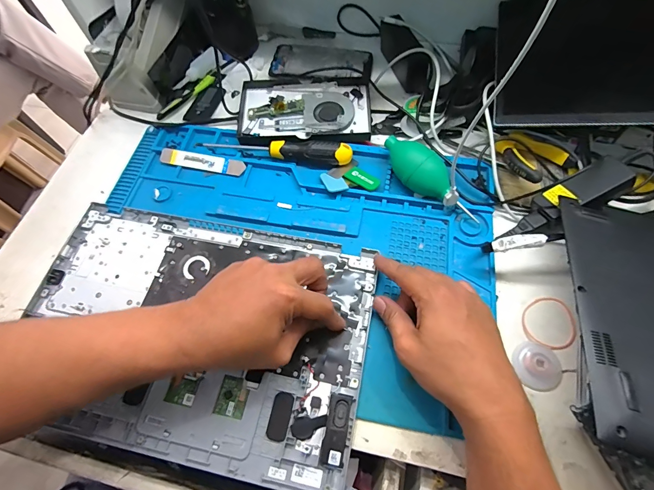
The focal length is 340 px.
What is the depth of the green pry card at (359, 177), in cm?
42.8
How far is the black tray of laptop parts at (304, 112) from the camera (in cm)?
47.0
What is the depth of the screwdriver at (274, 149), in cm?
44.4
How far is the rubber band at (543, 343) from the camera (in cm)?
34.8
